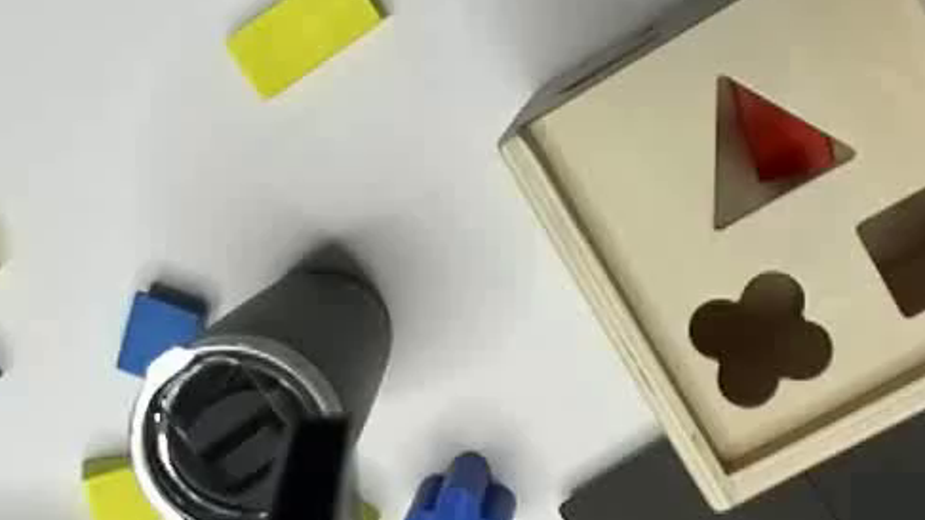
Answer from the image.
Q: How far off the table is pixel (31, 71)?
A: approx. 0.0 cm
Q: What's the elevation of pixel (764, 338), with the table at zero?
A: approx. 11.0 cm
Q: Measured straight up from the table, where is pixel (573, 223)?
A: approx. 11.6 cm
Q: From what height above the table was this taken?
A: approx. 56.2 cm
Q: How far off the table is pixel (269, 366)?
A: approx. 13.9 cm
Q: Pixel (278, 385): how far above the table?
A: approx. 13.3 cm
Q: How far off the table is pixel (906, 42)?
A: approx. 10.7 cm
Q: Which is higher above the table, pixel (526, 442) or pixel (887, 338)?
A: pixel (887, 338)
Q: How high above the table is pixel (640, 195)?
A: approx. 11.2 cm
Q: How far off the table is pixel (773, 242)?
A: approx. 11.1 cm
